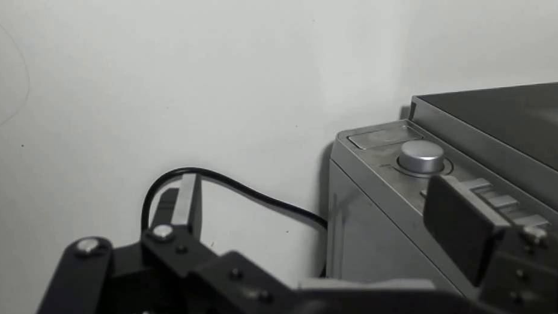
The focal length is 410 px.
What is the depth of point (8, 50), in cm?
29.5
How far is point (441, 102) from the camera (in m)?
0.361
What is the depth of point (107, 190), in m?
0.359
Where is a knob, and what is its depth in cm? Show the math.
Position in the image: (422, 155)
Opposite edges: (399, 154), (443, 158)
Apparent size = sqrt((443 - 399)^2 + (158 - 154)^2) = 44 px
Real size ≈ 3.1 cm
Distance from the camera = focal length * real size / apparent size = 410 * 3.1 / 44 = 28.9 cm
